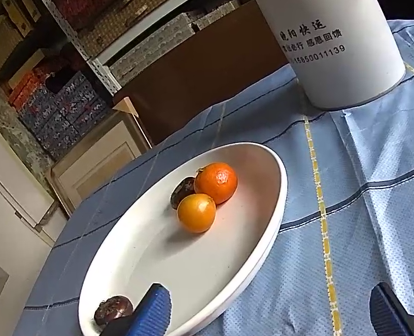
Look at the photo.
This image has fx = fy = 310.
less depth (the spot at pixel column 32, row 308 vs the white plate at column 188, row 266) - the white plate at column 188, row 266
less depth (the spot at pixel column 242, row 192 vs the spot at pixel column 169, row 126) - the spot at pixel column 242, row 192
less depth (the spot at pixel column 324, row 334 vs the spot at pixel column 31, row 122) - the spot at pixel column 324, row 334
less depth (the spot at pixel column 201, row 278 vs the spot at pixel column 109, row 93) - the spot at pixel column 201, row 278
3D dist the white plate at column 188, row 266 to the spot at pixel column 201, row 278 - 2.8cm
